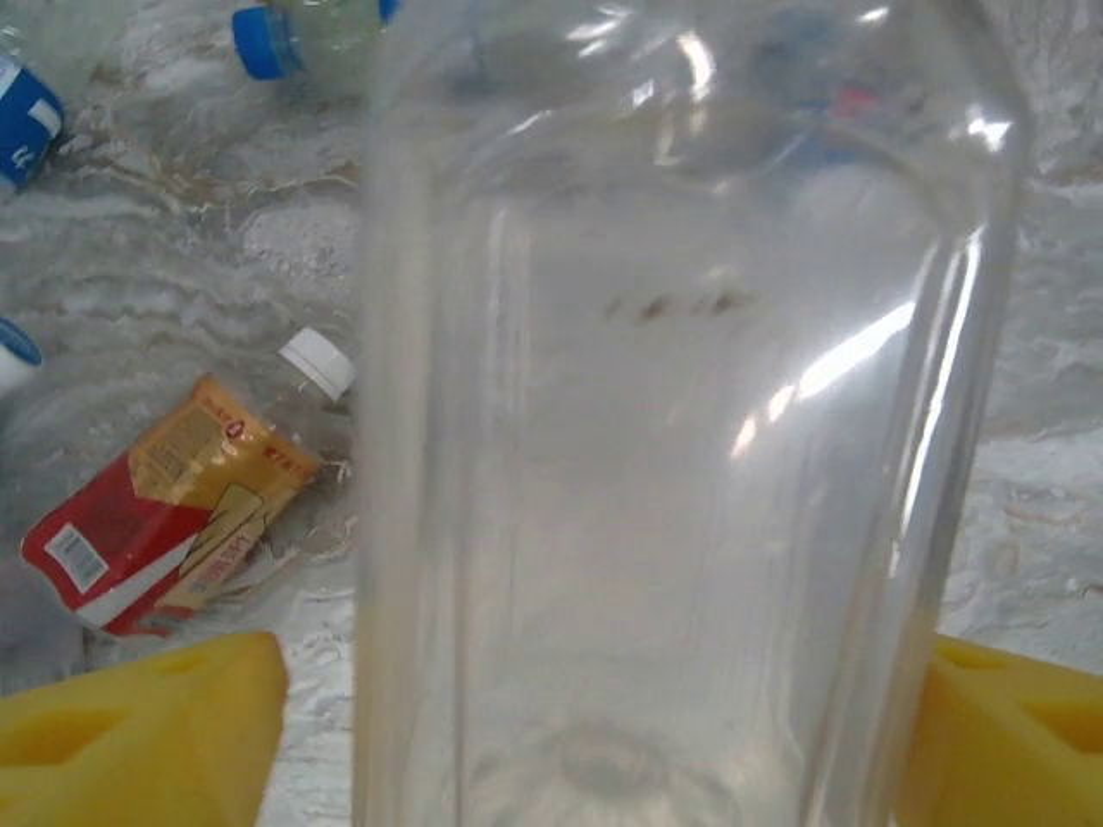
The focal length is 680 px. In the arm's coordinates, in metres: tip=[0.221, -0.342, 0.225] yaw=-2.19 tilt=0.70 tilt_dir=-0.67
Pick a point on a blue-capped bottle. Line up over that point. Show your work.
Blue-capped bottle: at (323, 38)
Going straight down, the gripper lands at: (547, 615)
Offset right in the picture: about -0.106 m
Offset up in the picture: about 0.256 m
Picture right, in the arm's axes = (cos(yaw), sin(yaw)) = (cos(-2.19), sin(-2.19)) = (-0.580, -0.814)
Picture up, in the arm's axes = (-sin(yaw), cos(yaw)) = (0.814, -0.580)
Move = offset right * picture right + offset up * picture up = -0.106 * (-0.580, -0.814) + 0.256 * (0.814, -0.580) = (0.270, -0.062) m
Goal = tip + move = (0.221, -0.342) + (0.270, -0.062) = (0.491, -0.404) m
Length of the move = sqrt(0.270^2 + (-0.062)^2) = 0.277 m
Lined up before moving (within 0.02 m)? 0.277 >= 0.02, so no
